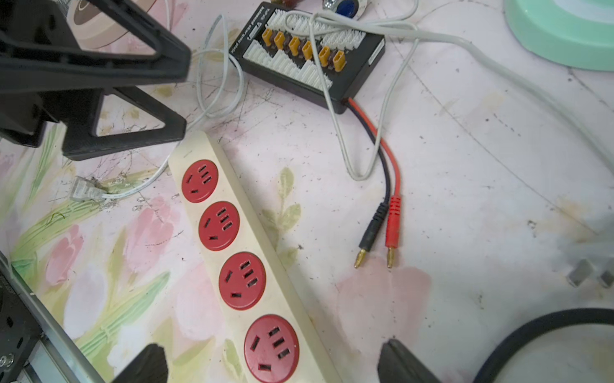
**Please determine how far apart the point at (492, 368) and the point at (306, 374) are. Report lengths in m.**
approximately 0.100 m

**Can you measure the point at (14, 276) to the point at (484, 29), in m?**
approximately 0.552 m

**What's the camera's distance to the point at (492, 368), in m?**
approximately 0.165 m

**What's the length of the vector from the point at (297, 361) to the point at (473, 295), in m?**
approximately 0.111 m

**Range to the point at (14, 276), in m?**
approximately 0.306 m

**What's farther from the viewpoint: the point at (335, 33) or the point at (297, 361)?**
the point at (335, 33)

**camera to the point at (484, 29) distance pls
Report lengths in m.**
approximately 0.237 m

